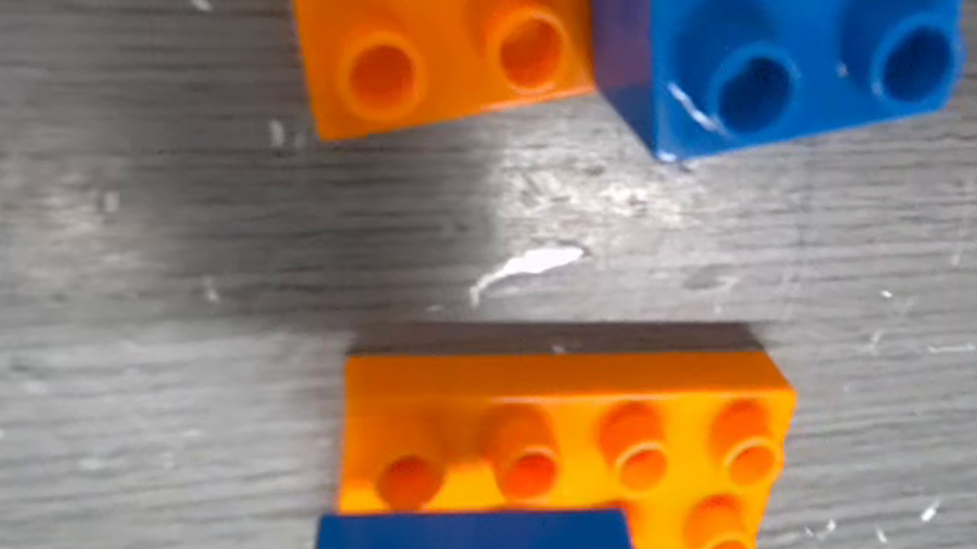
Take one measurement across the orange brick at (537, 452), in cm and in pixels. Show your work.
Real size ~ 6.0 cm
Opposite edges: (342, 440), (783, 469)
Size in the image = sqrt((783 - 342)**2 + (469 - 440)**2) = 442 px
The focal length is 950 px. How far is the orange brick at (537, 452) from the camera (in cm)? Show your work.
Depth = focal length * real size / size in the image = 950 * 6.0 / 442 = 12.9 cm
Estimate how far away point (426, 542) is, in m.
0.08
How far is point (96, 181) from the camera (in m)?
0.11
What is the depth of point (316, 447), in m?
0.13
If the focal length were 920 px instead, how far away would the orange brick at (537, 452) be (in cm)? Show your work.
Depth = focal length * real size / size in the image = 920 * 6.0 / 442 = 12.5 cm
